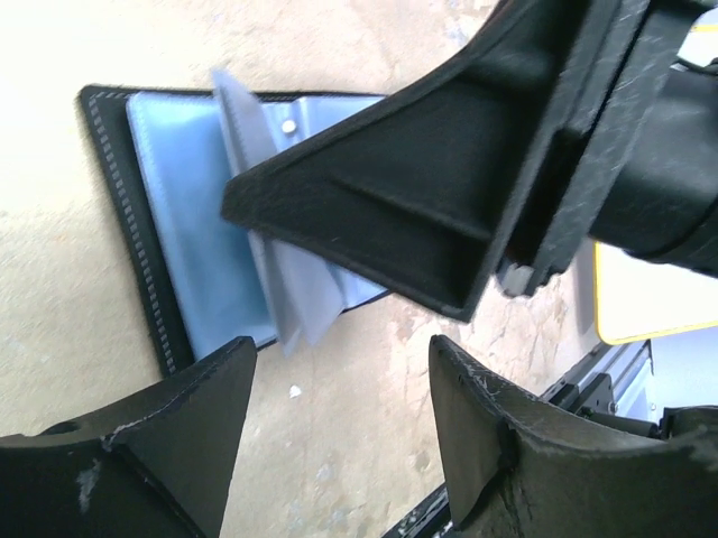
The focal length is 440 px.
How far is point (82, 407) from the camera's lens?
0.137 m

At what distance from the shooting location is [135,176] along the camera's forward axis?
143 millimetres

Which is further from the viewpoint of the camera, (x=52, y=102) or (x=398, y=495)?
(x=398, y=495)

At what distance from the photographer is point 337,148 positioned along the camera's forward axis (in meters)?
0.118

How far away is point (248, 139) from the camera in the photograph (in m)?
0.158

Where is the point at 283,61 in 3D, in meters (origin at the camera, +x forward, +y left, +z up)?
(0.194, 0.036, 0.095)

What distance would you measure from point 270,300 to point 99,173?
7.2 cm

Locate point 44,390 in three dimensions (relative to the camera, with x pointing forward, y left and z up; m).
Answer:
(0.130, 0.096, -0.035)

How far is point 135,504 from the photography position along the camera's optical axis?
0.068m

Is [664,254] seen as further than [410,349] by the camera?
No

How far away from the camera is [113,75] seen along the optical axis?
0.145m

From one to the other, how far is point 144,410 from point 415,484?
0.209 m

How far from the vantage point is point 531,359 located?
0.365 metres

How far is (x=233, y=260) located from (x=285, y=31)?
0.110 meters

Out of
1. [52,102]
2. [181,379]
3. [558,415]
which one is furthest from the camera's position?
[52,102]

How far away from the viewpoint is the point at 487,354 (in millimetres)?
315

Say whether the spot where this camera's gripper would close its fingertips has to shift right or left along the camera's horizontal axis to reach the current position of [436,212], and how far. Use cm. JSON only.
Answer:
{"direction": "right", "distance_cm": 2.7}

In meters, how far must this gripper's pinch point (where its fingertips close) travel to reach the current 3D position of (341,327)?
0.067

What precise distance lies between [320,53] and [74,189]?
0.424 feet

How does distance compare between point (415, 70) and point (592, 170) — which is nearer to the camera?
point (592, 170)

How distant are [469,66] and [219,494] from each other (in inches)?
4.74

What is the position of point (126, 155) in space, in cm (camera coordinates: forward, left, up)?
(14.2, 7.8, 3.9)

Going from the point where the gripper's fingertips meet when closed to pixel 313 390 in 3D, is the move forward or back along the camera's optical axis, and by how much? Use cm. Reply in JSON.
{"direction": "forward", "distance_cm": 5.4}

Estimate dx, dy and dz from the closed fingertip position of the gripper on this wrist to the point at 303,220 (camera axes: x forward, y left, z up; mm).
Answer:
(-22, 10, 40)

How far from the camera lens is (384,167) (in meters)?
0.117

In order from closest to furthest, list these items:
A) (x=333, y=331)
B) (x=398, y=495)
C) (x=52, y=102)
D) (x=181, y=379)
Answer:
(x=181, y=379), (x=52, y=102), (x=333, y=331), (x=398, y=495)
